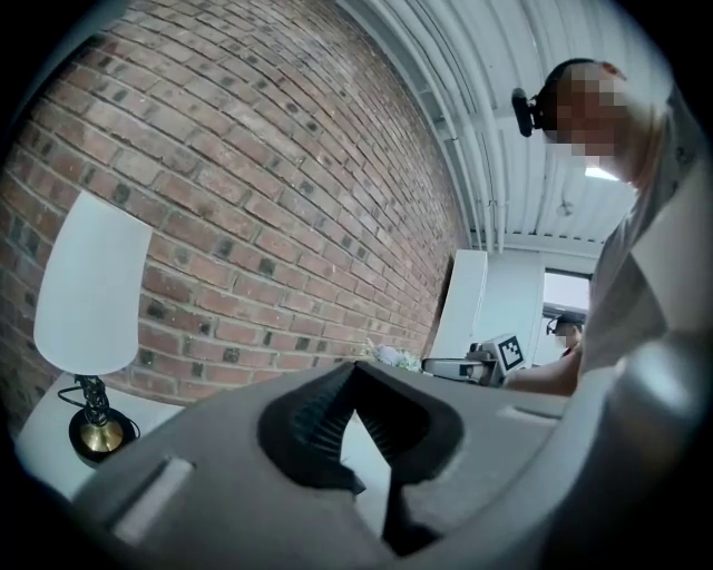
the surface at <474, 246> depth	2.35 m
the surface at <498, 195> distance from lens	1.20 m
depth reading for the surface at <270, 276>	0.39 m
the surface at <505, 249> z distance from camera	2.07 m
